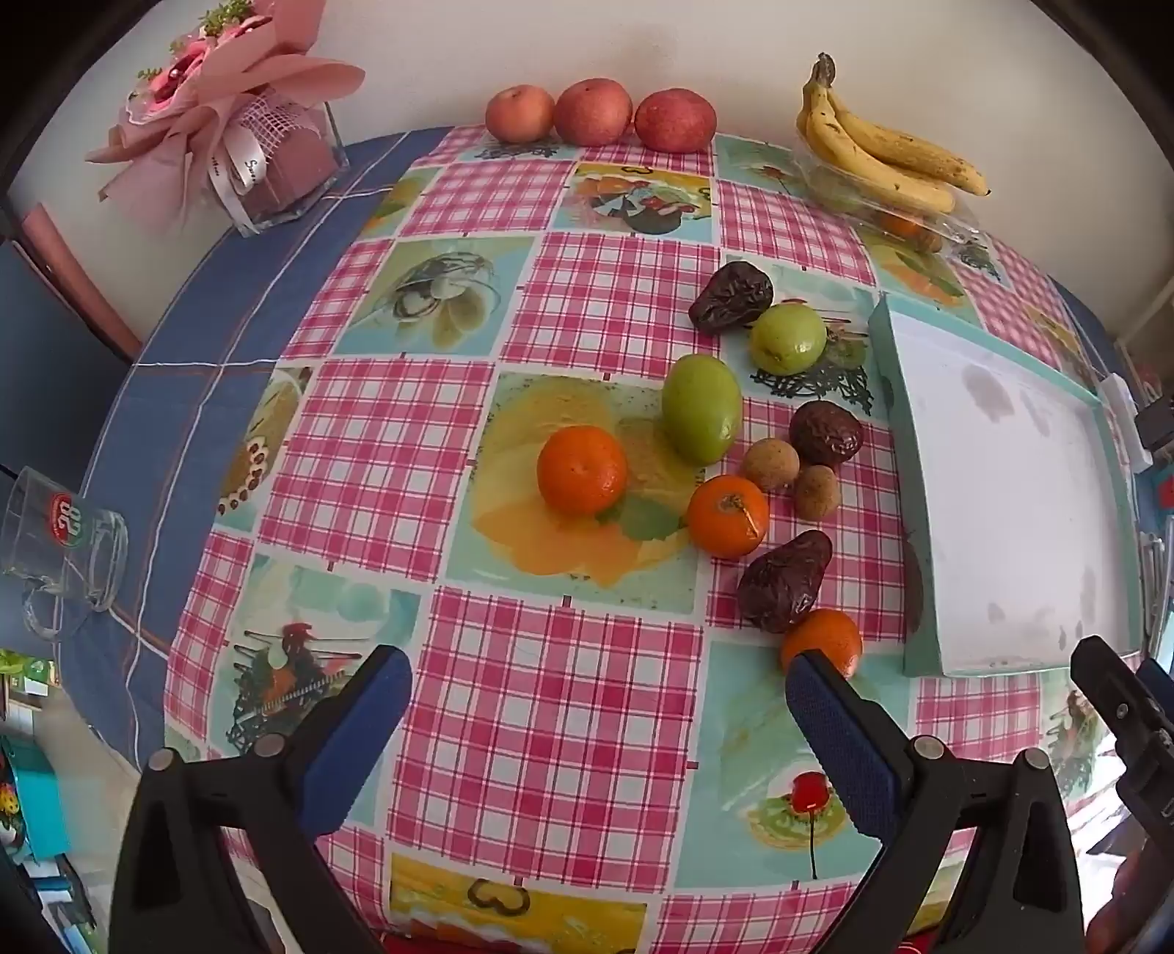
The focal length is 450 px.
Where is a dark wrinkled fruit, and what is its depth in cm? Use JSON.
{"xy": [780, 584], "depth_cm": 16.6}
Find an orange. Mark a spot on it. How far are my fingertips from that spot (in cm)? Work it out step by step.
Where the fingertips would meet: pixel (594, 634), depth ≈ 13.1 cm
Orange: pixel (580, 461), depth ≈ 18.3 cm
Ahead = object depth - fingertip depth = 18.3 - 13.1 = 5.2 cm
Right of the fingertips ≈ -0.6 cm
Down from the fingertips ≈ -5.7 cm
Total distance = √(ahead² + right² + down²) = √(5.2² + (-0.6)² + (-5.7)²) = 7.7 cm
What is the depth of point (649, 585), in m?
0.196
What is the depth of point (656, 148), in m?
0.318
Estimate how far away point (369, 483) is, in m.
0.214
